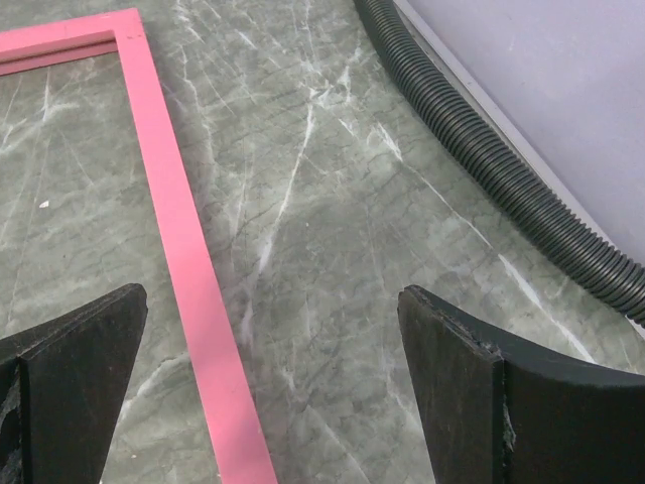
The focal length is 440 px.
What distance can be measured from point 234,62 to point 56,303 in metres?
0.20

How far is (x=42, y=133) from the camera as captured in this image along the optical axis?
262mm

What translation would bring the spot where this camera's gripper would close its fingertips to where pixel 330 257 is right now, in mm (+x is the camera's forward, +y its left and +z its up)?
(87, -21, 10)

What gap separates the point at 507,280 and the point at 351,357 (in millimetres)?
94

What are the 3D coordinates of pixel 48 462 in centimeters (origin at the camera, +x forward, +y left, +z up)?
(8.6, 5.7, -4.6)

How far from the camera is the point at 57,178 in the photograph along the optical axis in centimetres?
24.6

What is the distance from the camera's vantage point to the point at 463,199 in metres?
0.26

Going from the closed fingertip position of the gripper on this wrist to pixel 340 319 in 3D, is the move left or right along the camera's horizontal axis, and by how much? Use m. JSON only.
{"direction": "right", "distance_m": 0.026}

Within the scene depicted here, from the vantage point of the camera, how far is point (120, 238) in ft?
0.76

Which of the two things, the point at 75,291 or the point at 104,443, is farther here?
the point at 75,291

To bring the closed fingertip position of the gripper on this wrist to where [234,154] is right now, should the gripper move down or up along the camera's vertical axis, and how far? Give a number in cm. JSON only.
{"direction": "up", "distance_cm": 7.1}

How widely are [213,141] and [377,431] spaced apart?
0.19 metres

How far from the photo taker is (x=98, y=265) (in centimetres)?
22.2

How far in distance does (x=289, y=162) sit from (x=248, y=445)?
15.8 centimetres

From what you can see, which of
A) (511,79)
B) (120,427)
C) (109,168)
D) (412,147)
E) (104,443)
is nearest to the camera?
(104,443)

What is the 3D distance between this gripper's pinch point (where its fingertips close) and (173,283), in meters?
0.08

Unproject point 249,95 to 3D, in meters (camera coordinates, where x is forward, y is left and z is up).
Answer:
(0.290, 0.049, 0.098)

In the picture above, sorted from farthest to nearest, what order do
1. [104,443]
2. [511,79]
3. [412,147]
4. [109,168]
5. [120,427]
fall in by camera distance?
[511,79] > [412,147] > [109,168] > [120,427] > [104,443]

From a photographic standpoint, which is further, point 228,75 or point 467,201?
point 228,75

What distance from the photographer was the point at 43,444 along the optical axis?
0.09 metres

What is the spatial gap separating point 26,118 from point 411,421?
0.950ft

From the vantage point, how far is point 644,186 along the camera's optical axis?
25.1cm

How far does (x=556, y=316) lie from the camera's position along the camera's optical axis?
23.0 centimetres

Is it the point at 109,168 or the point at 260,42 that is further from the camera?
the point at 260,42

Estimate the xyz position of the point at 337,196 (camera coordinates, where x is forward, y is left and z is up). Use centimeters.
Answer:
(25.5, -0.8, 2.7)

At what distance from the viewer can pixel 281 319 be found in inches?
8.53

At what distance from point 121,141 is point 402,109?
0.597 feet
